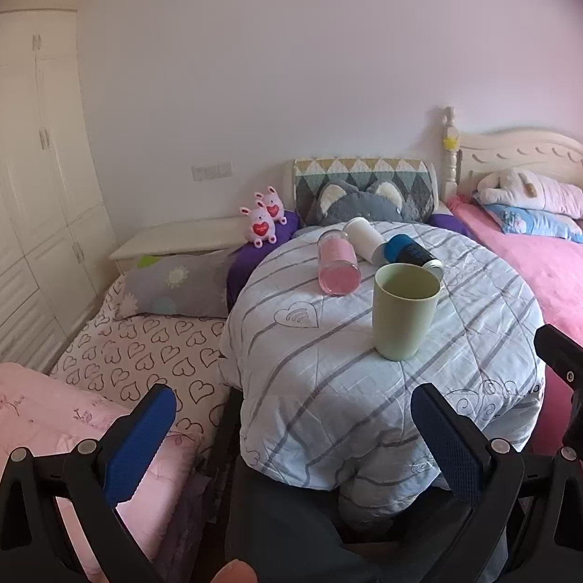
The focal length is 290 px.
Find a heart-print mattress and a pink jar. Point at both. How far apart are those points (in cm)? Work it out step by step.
Heart-print mattress: at (114, 359), depth ≈ 100.8 cm
Pink jar: at (339, 276), depth ≈ 44.4 cm
Difference across the image ≈ 86.2 cm
Depth difference = 100.8 - 44.4 = 56.4 cm
Straight-line distance = sqrt(difference across the image^2 + depth difference^2) = sqrt(86.2^2 + 56.4^2) = 103.0 cm
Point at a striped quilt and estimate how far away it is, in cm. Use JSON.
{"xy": [327, 409], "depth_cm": 32.4}
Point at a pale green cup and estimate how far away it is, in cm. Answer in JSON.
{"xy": [393, 319], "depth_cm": 29.9}
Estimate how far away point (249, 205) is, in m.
1.582
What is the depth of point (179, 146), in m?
1.413
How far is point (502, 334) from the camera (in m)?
0.334
